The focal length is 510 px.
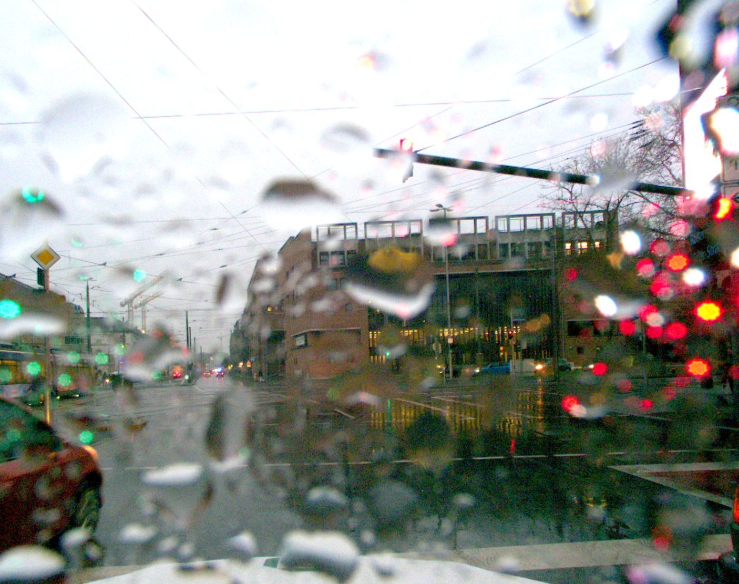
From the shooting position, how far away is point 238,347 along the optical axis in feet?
251

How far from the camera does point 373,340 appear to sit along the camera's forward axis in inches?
2631

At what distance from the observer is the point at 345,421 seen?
13.9 meters

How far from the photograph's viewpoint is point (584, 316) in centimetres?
6885

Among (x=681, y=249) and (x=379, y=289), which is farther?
(x=379, y=289)

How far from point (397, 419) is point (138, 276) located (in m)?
7.82

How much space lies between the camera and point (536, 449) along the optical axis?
29.8 feet

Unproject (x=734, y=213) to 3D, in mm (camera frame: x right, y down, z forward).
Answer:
(8465, -1697, 13778)

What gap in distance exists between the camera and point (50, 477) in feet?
11.3

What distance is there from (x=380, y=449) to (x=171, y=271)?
6.02 metres

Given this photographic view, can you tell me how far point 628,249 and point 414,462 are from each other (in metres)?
9.89

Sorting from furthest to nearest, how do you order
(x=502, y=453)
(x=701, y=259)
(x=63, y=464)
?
(x=701, y=259), (x=502, y=453), (x=63, y=464)

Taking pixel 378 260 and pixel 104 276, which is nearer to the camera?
pixel 104 276

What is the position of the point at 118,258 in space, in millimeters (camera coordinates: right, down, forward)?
(-5421, -725, 10516)

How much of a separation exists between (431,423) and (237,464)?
1429 inches

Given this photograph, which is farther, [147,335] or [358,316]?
[358,316]

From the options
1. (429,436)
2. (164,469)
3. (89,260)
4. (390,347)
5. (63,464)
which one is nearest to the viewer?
(63,464)

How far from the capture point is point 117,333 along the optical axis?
10.5 metres

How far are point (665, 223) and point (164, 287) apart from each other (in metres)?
12.5

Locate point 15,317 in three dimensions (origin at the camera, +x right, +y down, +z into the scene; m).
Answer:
(-7.22, 0.47, 9.53)

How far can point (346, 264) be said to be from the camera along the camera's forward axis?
6808 centimetres

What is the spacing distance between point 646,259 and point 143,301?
12.7m

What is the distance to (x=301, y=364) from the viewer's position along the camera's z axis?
230 feet
